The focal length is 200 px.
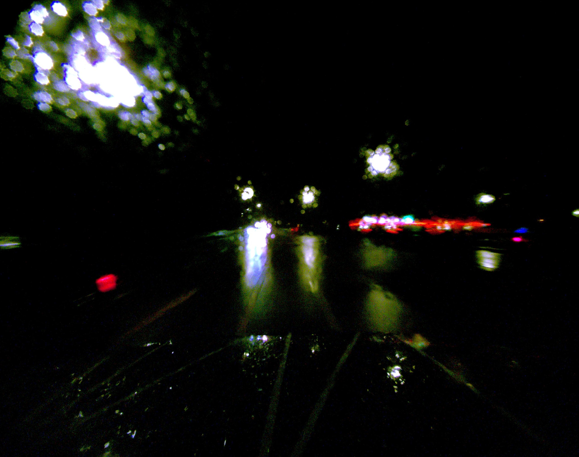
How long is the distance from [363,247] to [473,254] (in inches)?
267

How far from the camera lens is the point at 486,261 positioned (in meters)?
9.78

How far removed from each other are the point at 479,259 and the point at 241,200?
46.1 metres

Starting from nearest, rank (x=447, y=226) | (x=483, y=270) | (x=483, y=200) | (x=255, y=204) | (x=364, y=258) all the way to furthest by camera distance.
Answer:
(x=483, y=270) < (x=364, y=258) < (x=483, y=200) < (x=447, y=226) < (x=255, y=204)

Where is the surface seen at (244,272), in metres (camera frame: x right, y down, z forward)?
(-1.83, 1.62, 7.98)

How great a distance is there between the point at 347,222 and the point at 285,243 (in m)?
20.1

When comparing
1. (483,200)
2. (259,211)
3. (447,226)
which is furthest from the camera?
(259,211)

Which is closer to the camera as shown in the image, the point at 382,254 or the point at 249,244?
the point at 382,254

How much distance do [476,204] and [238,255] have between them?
19.0 metres

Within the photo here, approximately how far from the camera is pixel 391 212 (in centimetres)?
2628

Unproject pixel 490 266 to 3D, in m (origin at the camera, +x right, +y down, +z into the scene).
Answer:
(8.24, 1.48, 8.38)

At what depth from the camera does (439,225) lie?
158ft

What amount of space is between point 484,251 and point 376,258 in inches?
323

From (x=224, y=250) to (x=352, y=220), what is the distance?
3137 cm

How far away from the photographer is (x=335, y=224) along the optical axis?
134 ft

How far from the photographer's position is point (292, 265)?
9188mm

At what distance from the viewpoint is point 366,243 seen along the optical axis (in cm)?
2020

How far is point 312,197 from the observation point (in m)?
47.7

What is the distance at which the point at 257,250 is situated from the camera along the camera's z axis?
15.7 metres

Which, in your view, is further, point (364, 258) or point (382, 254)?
point (382, 254)

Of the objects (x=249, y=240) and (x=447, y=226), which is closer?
(x=249, y=240)

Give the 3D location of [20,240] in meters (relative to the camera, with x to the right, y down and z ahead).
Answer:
(-18.52, 0.69, 13.94)

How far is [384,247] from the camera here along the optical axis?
16.4m
